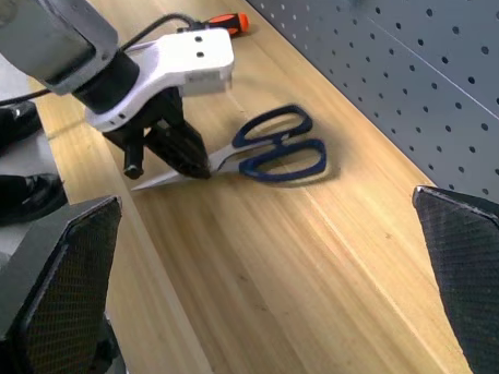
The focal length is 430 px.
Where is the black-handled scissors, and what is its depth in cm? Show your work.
Position in the image: (277, 142)
Edges: (210, 170), (299, 140)
Size in the image = √((299 - 210)² + (170 - 140)²) = 94 px
Real size ≈ 8.8 cm
Depth = focal length × real size / size in the image = 430 × 8.8 / 94 = 40.3 cm
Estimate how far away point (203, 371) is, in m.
0.304
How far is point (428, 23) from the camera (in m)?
0.299
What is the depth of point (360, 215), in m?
0.359
